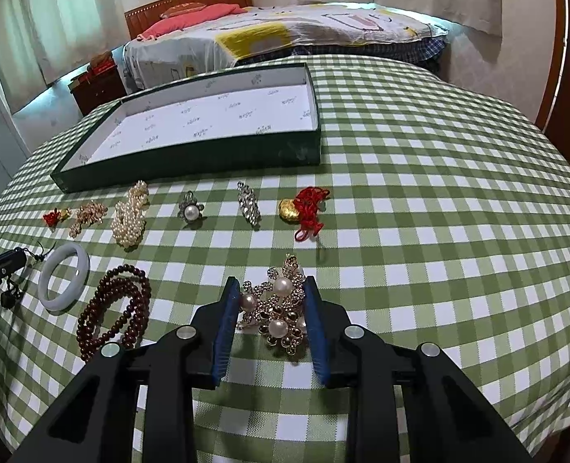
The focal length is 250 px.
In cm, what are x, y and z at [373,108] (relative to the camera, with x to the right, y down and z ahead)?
(11.3, -15.2, 27.8)

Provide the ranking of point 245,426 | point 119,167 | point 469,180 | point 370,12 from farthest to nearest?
point 370,12, point 119,167, point 469,180, point 245,426

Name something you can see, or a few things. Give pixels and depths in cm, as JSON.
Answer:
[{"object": "pearl flower brooch", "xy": [277, 306], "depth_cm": 12.7}]

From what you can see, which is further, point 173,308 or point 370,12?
point 370,12

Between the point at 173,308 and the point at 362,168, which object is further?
the point at 362,168

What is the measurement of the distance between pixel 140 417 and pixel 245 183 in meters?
0.191

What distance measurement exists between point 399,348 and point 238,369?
8.6 centimetres

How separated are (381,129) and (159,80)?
124.9 centimetres

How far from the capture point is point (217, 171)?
221 millimetres

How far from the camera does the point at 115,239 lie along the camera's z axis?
185 millimetres

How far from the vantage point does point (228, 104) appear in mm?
314

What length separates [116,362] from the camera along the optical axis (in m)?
0.054

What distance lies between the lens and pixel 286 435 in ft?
0.311

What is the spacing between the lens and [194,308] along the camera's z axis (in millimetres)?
143

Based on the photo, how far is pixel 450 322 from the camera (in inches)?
4.74

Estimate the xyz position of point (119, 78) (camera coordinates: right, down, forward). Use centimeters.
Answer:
(-138.5, -129.0, 151.5)

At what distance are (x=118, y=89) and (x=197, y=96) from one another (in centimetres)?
202.0

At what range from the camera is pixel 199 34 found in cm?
58.2
